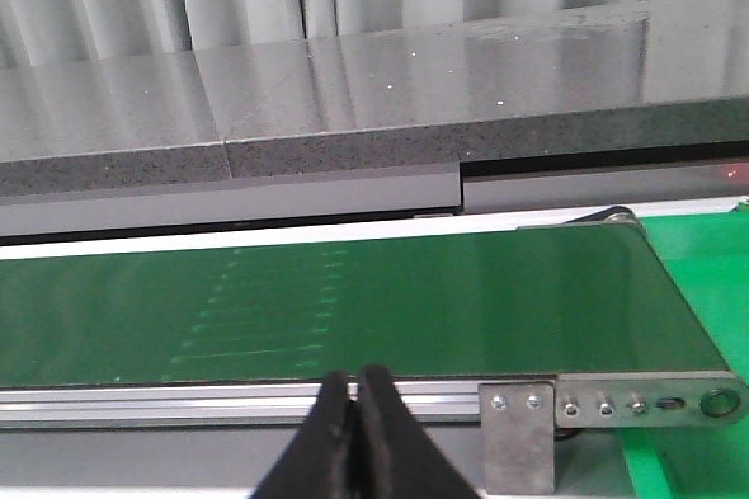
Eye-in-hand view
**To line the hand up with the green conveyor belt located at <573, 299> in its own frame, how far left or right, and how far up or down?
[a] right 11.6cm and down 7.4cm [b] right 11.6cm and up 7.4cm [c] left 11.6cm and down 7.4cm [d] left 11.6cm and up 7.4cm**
a

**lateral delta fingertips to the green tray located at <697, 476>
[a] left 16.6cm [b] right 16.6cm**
b

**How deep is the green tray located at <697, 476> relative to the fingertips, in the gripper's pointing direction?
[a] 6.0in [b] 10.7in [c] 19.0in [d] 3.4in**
a

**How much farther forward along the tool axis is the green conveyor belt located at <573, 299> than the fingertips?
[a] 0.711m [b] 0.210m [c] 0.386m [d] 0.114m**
b

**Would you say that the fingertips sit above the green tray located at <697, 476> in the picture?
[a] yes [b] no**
a

